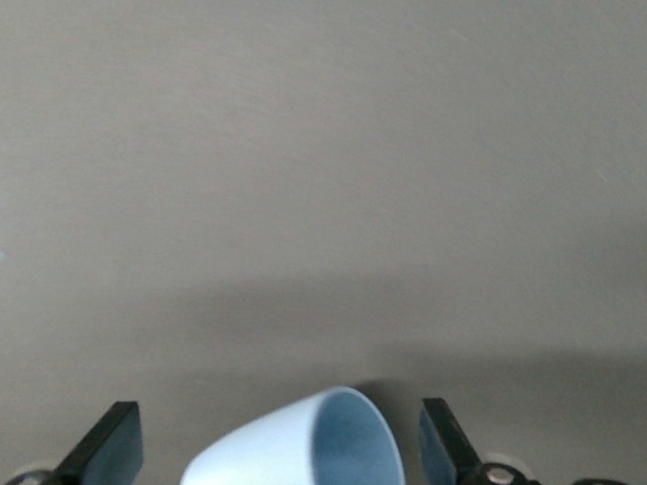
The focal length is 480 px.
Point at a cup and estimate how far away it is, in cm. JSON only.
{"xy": [310, 473], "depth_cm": 19.1}
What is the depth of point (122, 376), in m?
0.329
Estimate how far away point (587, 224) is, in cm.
20.5
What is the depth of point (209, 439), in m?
0.312
